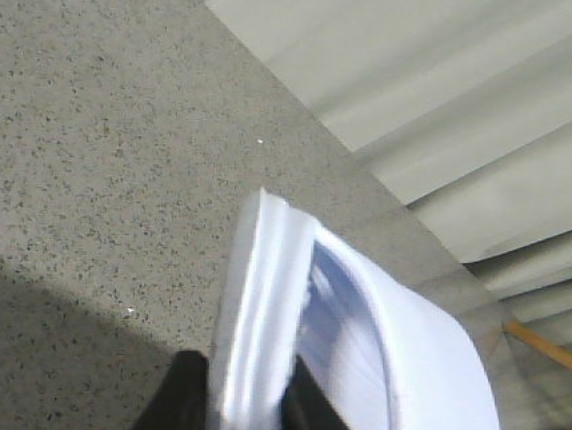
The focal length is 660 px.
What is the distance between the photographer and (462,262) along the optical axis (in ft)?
3.11

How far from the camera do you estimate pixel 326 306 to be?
164mm

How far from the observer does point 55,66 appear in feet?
1.23

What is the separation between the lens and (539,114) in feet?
2.34

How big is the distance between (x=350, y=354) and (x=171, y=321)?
0.754ft

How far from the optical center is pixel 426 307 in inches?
6.32

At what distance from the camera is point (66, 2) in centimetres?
40.6

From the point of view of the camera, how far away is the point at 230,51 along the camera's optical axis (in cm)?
58.0

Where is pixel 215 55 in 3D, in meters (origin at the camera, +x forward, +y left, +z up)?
(0.552, 0.060, 0.134)

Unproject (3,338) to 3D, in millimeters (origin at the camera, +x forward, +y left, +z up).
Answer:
(278, 122, -53)

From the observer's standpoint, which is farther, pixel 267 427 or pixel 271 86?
pixel 271 86

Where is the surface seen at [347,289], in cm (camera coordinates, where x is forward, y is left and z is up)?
(15.6, -1.4, -1.7)

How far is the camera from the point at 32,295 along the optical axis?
299 mm

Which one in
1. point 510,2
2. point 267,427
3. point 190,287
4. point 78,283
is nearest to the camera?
point 267,427

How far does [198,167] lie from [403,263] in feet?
1.15

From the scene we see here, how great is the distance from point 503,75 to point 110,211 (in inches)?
19.22

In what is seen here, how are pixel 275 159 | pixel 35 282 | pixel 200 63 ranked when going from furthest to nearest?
pixel 275 159 > pixel 200 63 > pixel 35 282

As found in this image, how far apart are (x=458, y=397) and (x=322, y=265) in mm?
41

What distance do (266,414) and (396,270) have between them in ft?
2.08

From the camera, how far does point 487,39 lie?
0.63 meters

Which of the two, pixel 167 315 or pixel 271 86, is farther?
pixel 271 86

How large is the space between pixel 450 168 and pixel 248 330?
2.361 feet
